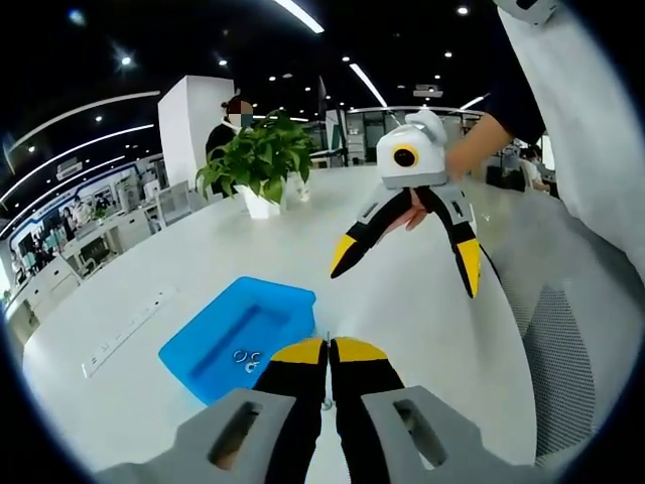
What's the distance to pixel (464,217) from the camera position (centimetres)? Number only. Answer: 17.0
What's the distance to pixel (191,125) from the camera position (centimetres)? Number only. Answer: 225.0
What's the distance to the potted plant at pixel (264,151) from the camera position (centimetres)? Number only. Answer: 50.8
